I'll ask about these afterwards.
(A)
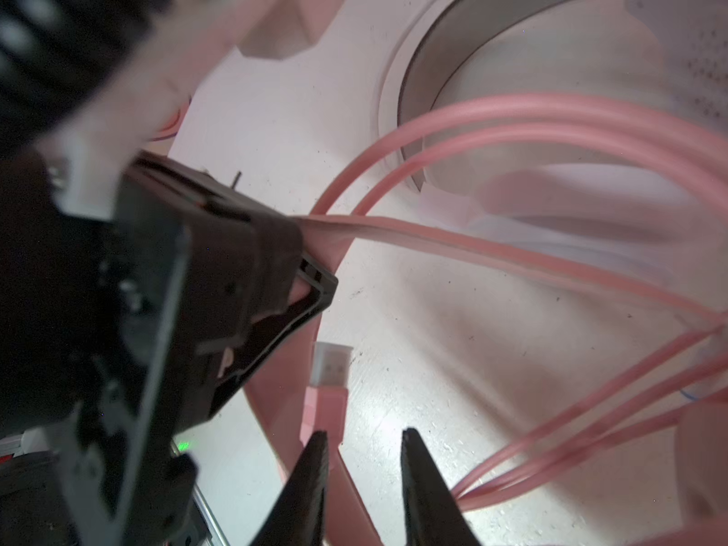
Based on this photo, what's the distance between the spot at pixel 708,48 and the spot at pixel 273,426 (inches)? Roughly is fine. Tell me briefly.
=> It's about 12 in.
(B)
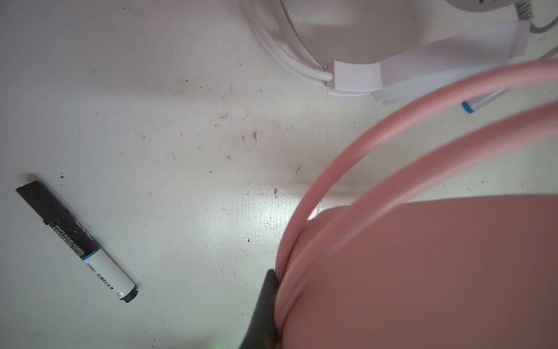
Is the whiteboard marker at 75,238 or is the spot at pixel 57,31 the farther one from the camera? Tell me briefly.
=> The whiteboard marker at 75,238 lies farther out.
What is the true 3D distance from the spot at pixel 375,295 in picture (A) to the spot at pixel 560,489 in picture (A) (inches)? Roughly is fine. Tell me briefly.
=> Roughly 7 in.
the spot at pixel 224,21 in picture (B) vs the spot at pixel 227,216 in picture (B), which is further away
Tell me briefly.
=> That would be the spot at pixel 227,216 in picture (B).
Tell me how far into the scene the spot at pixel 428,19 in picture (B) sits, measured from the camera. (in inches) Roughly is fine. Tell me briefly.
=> It's roughly 8 in from the lens.
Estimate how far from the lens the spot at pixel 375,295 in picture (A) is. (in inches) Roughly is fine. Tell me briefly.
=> It's roughly 10 in from the lens.
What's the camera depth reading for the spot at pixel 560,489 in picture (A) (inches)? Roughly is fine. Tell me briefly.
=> 7 in.
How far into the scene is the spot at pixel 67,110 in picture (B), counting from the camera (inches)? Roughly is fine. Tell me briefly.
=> It's about 7 in away.
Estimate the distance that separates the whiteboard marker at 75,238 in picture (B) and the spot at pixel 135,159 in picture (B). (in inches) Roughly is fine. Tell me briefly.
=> Straight line: 4 in.
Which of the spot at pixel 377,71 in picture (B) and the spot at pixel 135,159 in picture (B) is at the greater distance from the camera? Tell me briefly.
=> The spot at pixel 135,159 in picture (B), by depth.
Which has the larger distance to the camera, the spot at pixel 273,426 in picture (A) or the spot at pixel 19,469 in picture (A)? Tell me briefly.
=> The spot at pixel 19,469 in picture (A) lies farther out.
